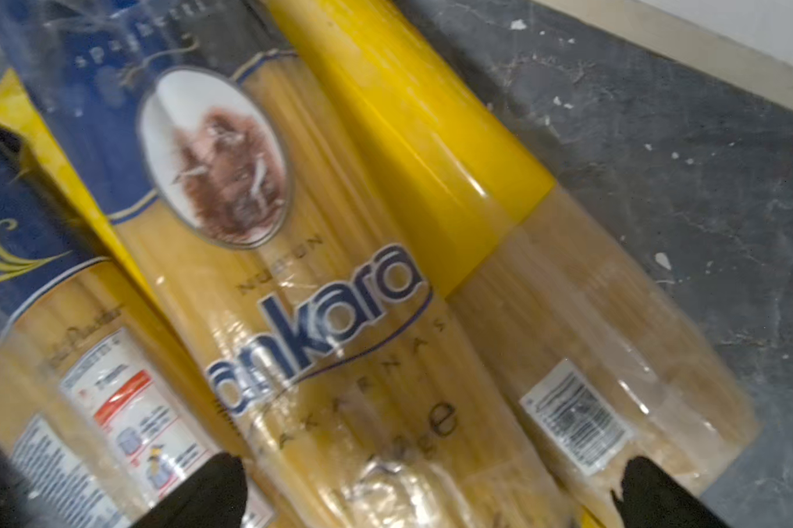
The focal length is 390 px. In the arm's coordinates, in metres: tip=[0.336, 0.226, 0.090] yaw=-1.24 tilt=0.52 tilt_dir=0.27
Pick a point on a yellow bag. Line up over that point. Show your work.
Yellow bag: at (594, 360)
Going straight down, the gripper lands at: (427, 428)
Error right in the image ≈ 0.064 m
Error up in the image ≈ 0.014 m
Image right, in the arm's axes = (cos(yaw), sin(yaw)) = (cos(-1.24), sin(-1.24)) = (0.325, -0.946)
Image up, in the arm's axes = (-sin(yaw), cos(yaw)) = (0.946, 0.325)
Move = error right × image right + error up × image up = 0.064 × (0.325, -0.946) + 0.014 × (0.946, 0.325) = (0.034, -0.056) m
New position = tip + move = (0.336, 0.226) + (0.034, -0.056) = (0.370, 0.170) m
Distance to move = √(0.034² + (-0.056)²) = 0.066 m
Lined up already (within 0.02 m)? 0.066 ≥ 0.02, so no
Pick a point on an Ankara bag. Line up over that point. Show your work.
Ankara bag: at (322, 324)
Going straight down, the gripper lands at: (427, 428)
Error right in the image ≈ -0.032 m
Error up in the image ≈ 0.031 m
Image right, in the arm's axes = (cos(yaw), sin(yaw)) = (cos(-1.24), sin(-1.24)) = (0.325, -0.946)
Image up, in the arm's axes = (-sin(yaw), cos(yaw)) = (0.946, 0.325)
Move = error right × image right + error up × image up = -0.032 × (0.325, -0.946) + 0.031 × (0.946, 0.325) = (0.019, 0.040) m
New position = tip + move = (0.336, 0.226) + (0.019, 0.040) = (0.355, 0.266) m
Distance to move = √(0.019² + 0.040²) = 0.044 m
Lined up already (within 0.02 m)? 0.044 ≥ 0.02, so no
